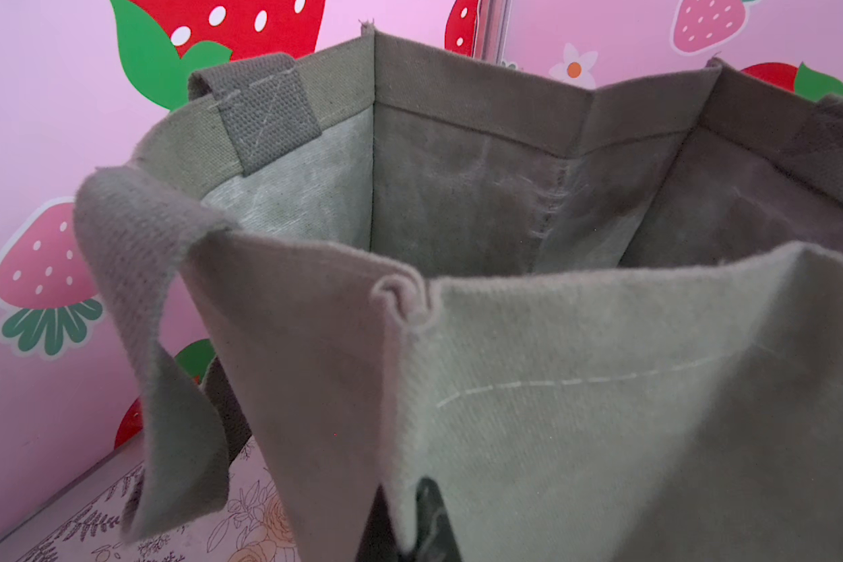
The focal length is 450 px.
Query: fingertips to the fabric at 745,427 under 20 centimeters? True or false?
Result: True.
